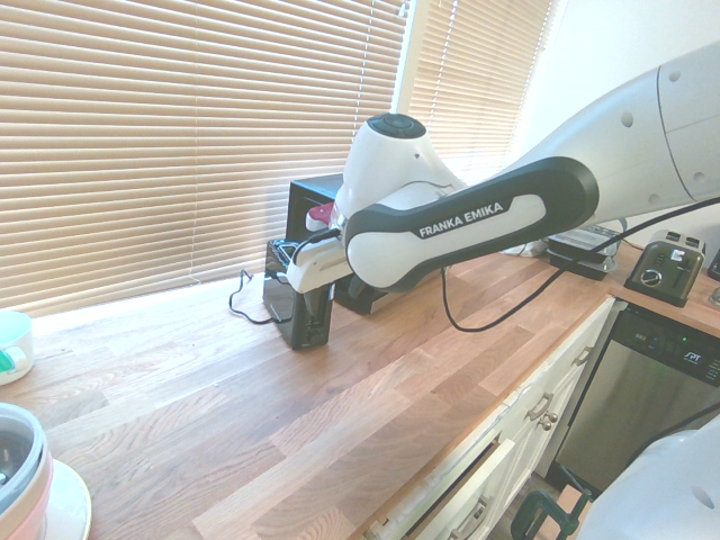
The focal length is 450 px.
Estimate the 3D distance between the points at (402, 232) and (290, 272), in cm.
23.9
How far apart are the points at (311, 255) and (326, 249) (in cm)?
2.5
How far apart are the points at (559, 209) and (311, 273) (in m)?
0.349
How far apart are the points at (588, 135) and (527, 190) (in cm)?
6.0
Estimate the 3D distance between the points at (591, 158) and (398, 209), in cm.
18.0
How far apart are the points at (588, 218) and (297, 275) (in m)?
0.372
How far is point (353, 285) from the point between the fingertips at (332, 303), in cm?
4.8
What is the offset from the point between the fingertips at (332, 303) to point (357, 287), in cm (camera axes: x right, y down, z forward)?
4.2, -2.7, -0.1
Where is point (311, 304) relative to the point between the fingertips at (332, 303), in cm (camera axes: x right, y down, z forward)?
-3.1, -0.2, -5.3
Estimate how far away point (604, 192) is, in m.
0.348
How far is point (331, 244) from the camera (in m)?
0.612
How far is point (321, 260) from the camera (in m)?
0.605
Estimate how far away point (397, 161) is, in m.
0.507
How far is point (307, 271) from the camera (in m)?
0.606
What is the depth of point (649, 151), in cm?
32.8
